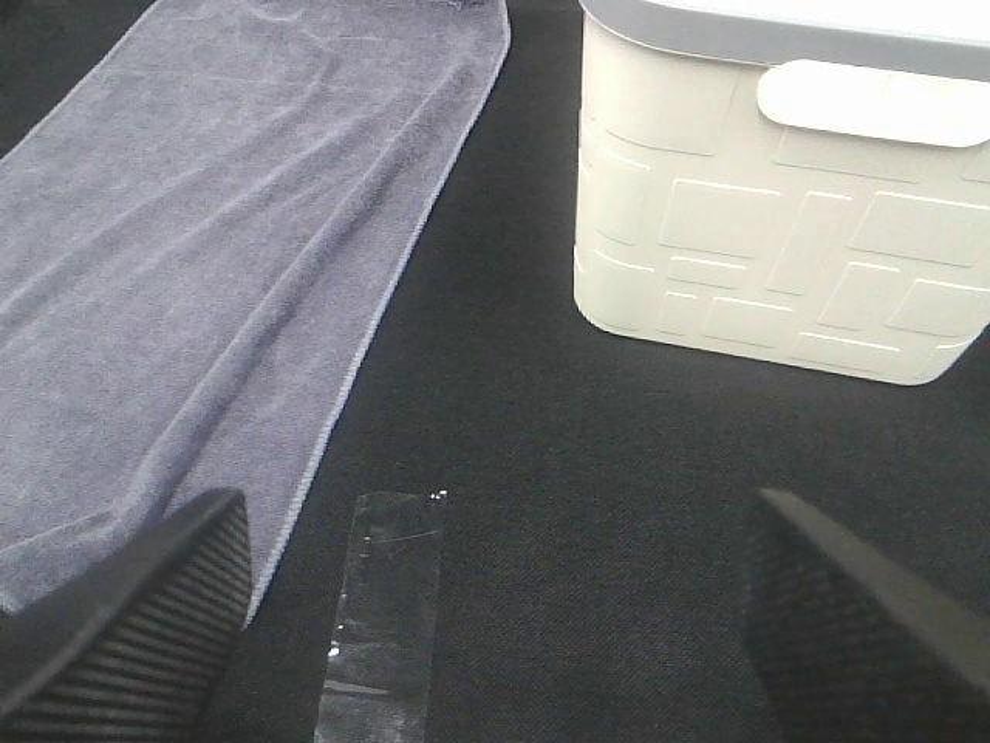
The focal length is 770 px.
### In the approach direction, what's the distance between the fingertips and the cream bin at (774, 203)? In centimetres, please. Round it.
24 cm

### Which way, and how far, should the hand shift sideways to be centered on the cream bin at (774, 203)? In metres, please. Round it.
Right: 0.13 m

